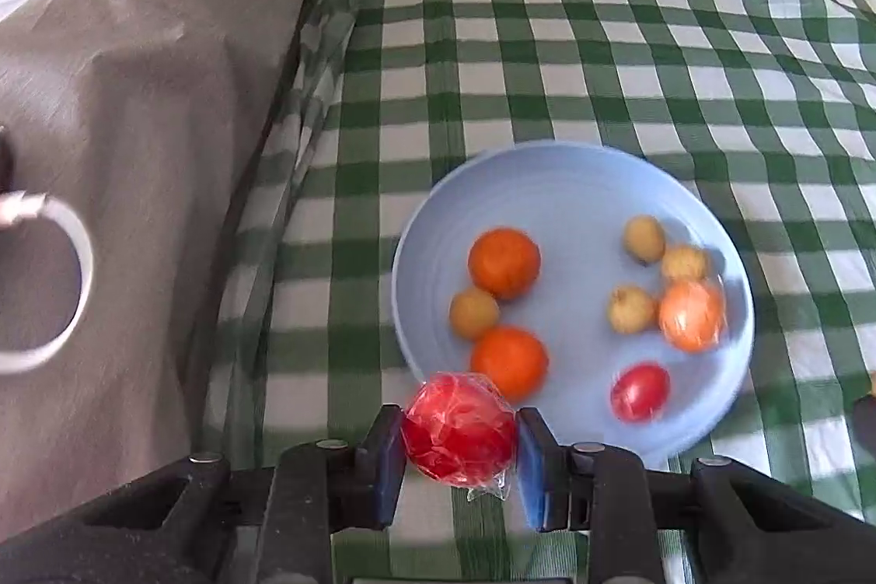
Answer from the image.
Width across the small orange fruit at column 503, row 261, please.
[A] 3.8 cm
[B] 0.4 cm
[C] 0.9 cm
[D] 1.9 cm
Answer: A
I need to know which of the red fruit at column 460, row 433 and the small orange fruit at column 503, row 261 is farther from the camera.
[A] the red fruit
[B] the small orange fruit
Answer: B
What's the distance between the small orange fruit at column 503, row 261 and the red fruit at column 460, row 433?
[A] 57.8 cm
[B] 17.8 cm
[C] 32.1 cm
[D] 9.9 cm
Answer: B
What's the z-distance of the light blue plate from the camera?
[A] 23.9 cm
[B] 34.4 cm
Answer: B
